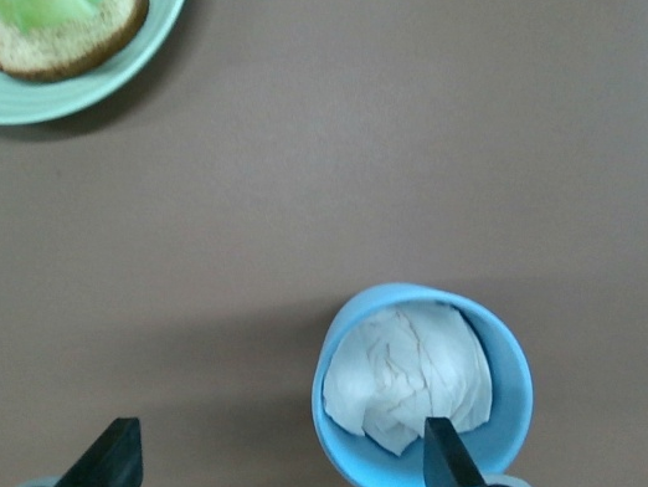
At what distance from the camera does the point at (46, 78) appear?
(A) 25.5 cm
(B) 52.6 cm
(C) 12.3 cm
A
Please tell me the depth of the point at (386, 14) as seen from the camera.
(A) 54.7 cm
(B) 111.7 cm
(C) 26.8 cm
C
camera distance: the point at (333, 374) less than the point at (551, 24)?
(A) No
(B) Yes
B
Need to know the nearer one: the point at (180, 213) or the point at (435, 390).
(A) the point at (180, 213)
(B) the point at (435, 390)
B
In this image, is the point at (255, 442) over 40 cm away from the camera?
(A) Yes
(B) No
B
